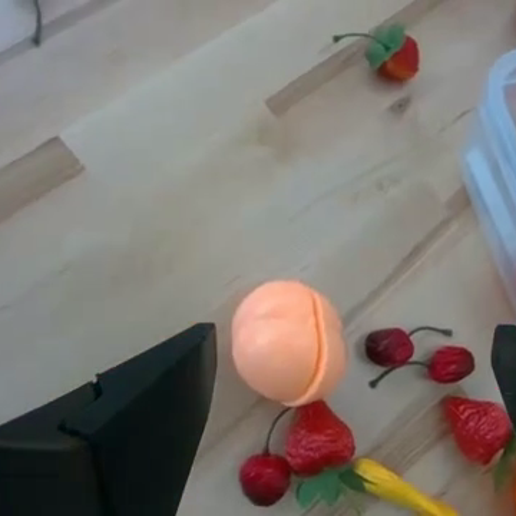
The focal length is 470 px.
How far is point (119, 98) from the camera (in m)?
0.24
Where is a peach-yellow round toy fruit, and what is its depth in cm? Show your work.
Pixel: (287, 327)
Endpoints: (289, 281), (289, 404)
Apparent size = 404 - 281 = 123 px
Actual size ≈ 5.3 cm
Depth = focal length * actual size / apparent size = 470 * 5.3 / 123 = 20.3 cm
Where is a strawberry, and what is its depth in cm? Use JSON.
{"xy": [392, 52], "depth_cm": 26.2}
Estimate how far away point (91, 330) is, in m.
0.21
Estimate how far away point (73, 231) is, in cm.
22.0
